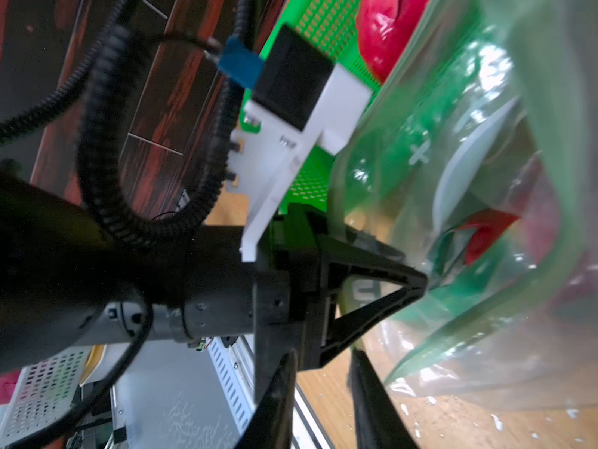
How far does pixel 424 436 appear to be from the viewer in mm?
220

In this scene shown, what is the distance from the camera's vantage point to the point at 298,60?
9.8cm

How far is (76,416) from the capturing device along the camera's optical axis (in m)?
0.089

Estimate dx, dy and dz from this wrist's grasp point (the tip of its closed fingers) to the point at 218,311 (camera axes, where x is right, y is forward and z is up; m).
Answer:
(-0.045, 0.024, 0.013)

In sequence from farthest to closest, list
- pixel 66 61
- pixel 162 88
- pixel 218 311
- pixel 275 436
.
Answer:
pixel 162 88
pixel 66 61
pixel 218 311
pixel 275 436

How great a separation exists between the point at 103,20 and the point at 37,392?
71.6 cm

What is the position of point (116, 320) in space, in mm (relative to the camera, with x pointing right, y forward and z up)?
(-79, 115, -39)

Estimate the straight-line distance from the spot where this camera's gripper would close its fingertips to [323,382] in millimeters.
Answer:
244

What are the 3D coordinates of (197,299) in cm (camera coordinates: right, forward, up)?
(-4.5, 11.6, -3.1)

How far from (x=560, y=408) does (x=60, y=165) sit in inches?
31.18

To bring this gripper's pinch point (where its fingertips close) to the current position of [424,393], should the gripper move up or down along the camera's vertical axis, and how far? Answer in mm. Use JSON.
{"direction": "down", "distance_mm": 94}

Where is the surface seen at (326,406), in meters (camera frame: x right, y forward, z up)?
(0.034, 0.293, -0.199)

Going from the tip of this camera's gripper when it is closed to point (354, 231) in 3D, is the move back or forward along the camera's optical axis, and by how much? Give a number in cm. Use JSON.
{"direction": "forward", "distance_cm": 5.4}

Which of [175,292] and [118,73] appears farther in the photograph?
[175,292]

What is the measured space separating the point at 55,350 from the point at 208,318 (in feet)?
0.167

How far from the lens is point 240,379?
0.403 meters

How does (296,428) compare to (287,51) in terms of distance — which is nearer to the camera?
(287,51)

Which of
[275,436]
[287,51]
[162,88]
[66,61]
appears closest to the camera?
[275,436]

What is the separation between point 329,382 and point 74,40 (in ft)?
2.136

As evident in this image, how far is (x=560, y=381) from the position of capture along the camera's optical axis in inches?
6.50

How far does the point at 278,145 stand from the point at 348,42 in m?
0.316

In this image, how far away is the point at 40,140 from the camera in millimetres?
503

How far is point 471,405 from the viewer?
0.201m

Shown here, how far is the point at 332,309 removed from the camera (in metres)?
0.133

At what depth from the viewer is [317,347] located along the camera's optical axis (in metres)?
0.125

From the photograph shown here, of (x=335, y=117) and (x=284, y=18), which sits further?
(x=284, y=18)

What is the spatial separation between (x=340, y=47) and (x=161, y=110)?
42.8 cm
